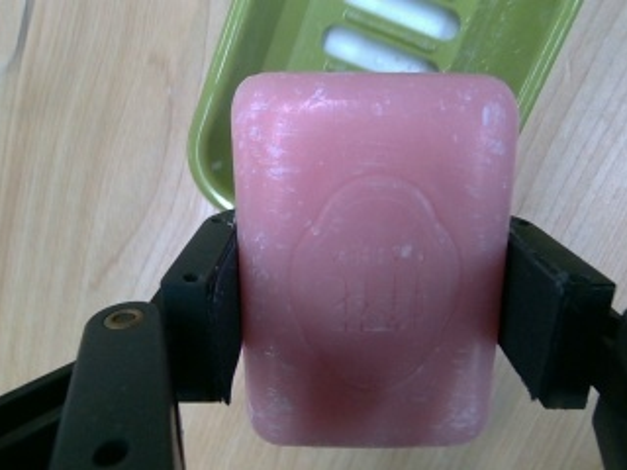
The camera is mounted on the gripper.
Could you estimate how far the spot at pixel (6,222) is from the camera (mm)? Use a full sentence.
The estimated depth of the spot at pixel (6,222) from the camera is 180 millimetres.
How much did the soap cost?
The photo can't show that.
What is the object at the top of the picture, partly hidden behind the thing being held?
A green soap dish
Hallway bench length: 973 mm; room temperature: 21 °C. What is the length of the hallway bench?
973 mm
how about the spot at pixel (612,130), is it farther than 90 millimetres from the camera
Yes
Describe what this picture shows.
A black gripper holds a pink bar of soap above a light wood-grain surface, with a green slotted dish partly visible behind it.
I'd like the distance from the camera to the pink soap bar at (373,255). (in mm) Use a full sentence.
The z-distance from the camera to the pink soap bar at (373,255) is 77 millimetres.
